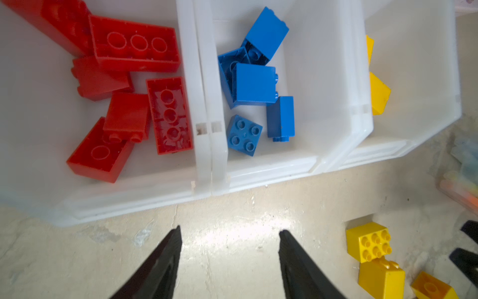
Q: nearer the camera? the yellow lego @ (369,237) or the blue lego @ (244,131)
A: the blue lego
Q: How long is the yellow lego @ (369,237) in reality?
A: 54 millimeters
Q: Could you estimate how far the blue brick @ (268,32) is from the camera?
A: 163 millimeters
